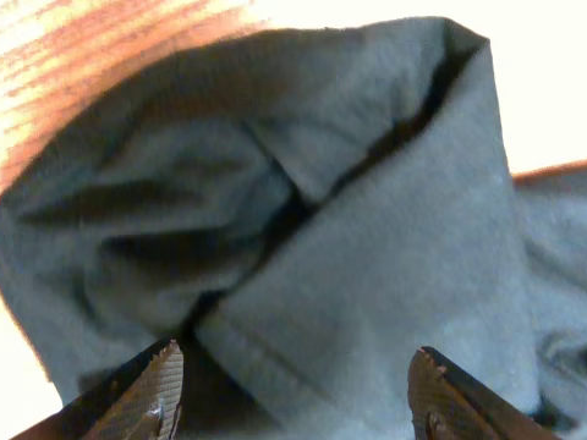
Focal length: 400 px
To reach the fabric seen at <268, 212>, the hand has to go left.
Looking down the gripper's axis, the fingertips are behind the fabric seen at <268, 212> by 7.2 centimeters.
